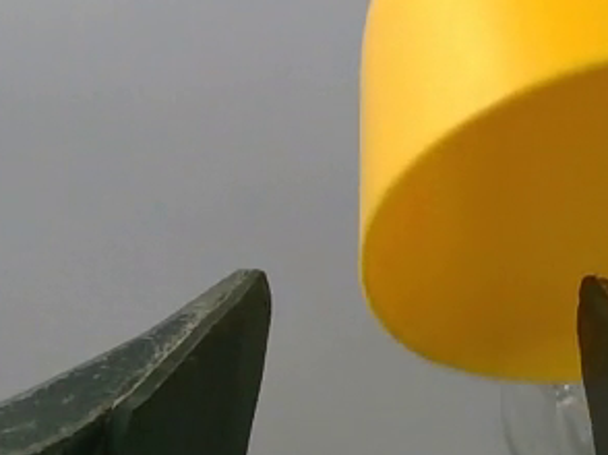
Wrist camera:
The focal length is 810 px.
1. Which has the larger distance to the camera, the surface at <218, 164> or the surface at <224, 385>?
surface at <218, 164>
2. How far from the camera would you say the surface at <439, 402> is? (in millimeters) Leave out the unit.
798
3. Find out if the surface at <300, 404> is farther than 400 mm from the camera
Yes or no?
yes
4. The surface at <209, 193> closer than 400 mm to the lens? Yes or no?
no
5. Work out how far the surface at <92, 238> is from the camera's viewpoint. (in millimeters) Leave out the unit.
689
